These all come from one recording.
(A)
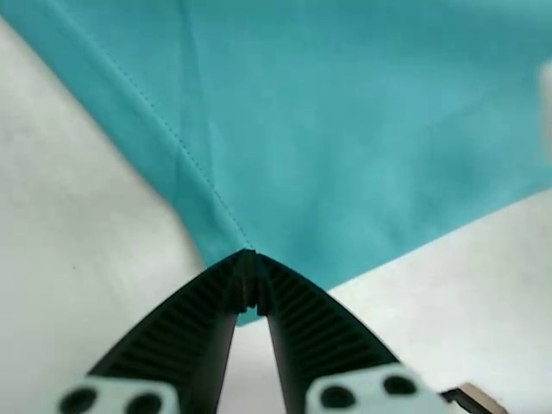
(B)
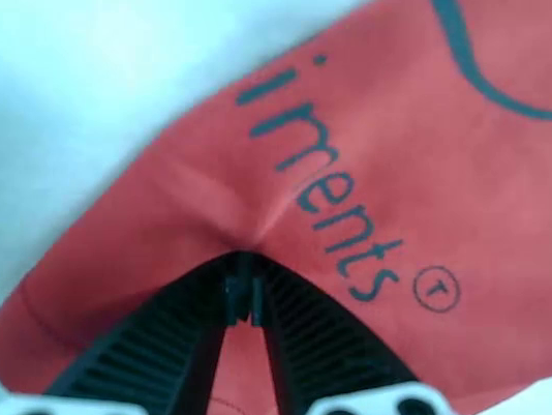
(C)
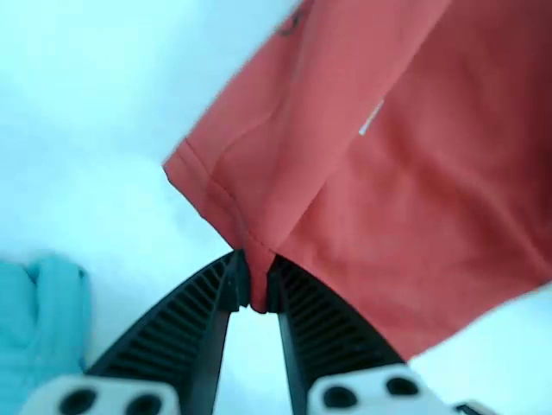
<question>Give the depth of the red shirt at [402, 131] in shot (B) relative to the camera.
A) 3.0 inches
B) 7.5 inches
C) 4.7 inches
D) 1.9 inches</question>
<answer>C</answer>
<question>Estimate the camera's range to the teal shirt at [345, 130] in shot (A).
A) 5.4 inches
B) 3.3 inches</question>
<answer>A</answer>
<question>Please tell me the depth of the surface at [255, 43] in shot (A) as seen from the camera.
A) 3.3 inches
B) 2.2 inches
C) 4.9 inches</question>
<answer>C</answer>
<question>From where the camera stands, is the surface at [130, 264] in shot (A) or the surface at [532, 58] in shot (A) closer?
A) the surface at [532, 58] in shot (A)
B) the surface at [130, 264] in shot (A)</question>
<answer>A</answer>
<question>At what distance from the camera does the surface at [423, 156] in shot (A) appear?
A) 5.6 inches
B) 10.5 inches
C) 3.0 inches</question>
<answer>A</answer>
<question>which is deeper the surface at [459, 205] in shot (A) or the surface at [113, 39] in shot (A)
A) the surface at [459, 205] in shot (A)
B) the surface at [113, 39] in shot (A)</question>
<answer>A</answer>
